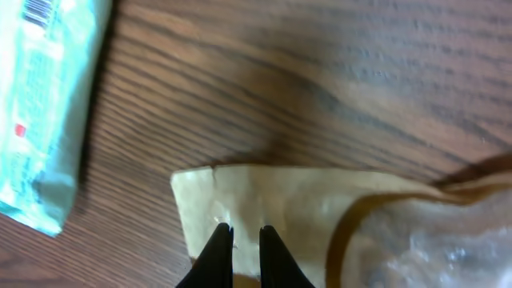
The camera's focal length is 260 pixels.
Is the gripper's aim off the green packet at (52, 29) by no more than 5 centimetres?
No
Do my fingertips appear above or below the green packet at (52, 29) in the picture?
In the picture, the fingertips are below the green packet at (52, 29).
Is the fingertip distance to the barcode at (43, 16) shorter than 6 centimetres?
No
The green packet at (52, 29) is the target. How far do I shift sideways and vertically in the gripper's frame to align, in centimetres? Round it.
Go 8 centimetres to the left and 7 centimetres up.
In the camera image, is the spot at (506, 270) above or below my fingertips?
In the camera image, the spot at (506, 270) is below the fingertips.
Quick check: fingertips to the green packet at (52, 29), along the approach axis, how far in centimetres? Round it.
I'd say 4 centimetres.
